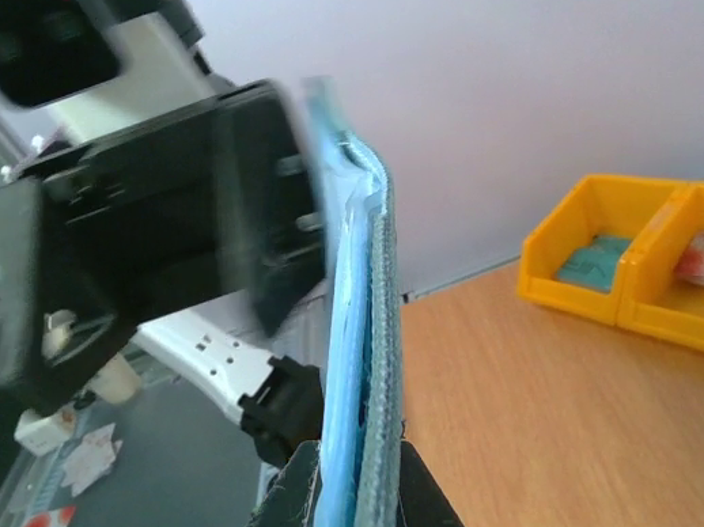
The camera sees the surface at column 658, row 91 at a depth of 67.7 centimeters.
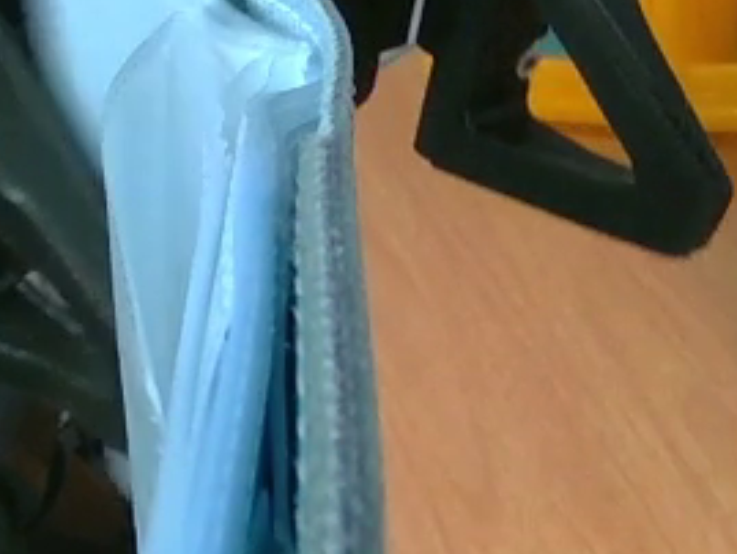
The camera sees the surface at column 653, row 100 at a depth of 17.7 centimeters.
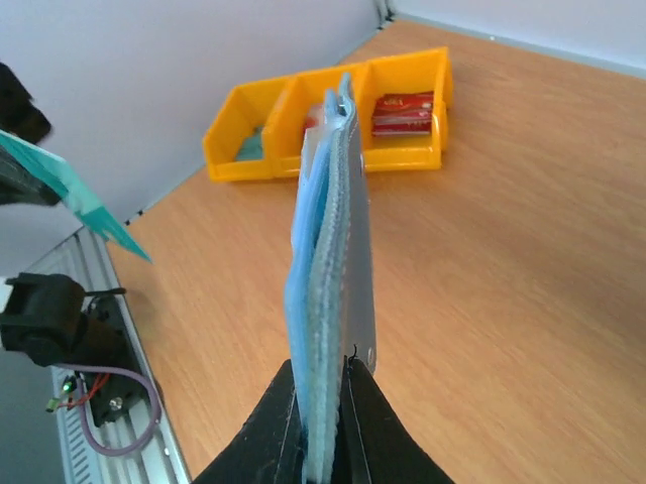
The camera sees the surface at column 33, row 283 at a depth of 44.1 centimeters.
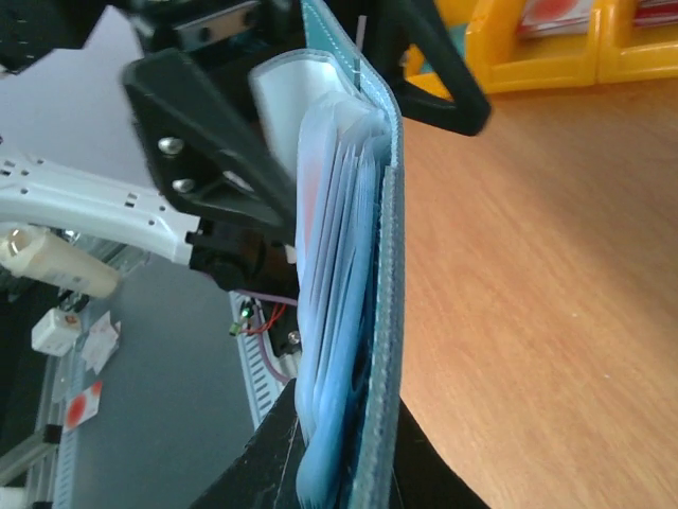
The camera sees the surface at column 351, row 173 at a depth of 6.8 centimeters.
